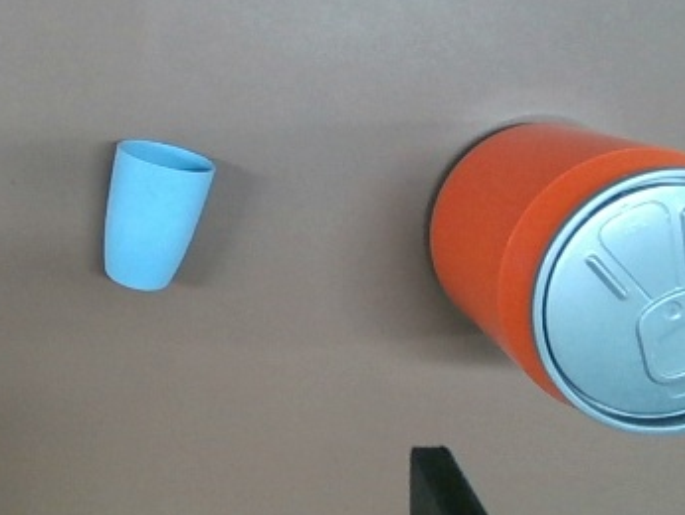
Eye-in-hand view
- the point at <396, 195> observed depth: 66.0 centimeters.
- the point at <317, 446> → the point at <396, 195> length: 23.8 centimeters.
- viewer distance to the point at <398, 171>: 65.5 centimeters.
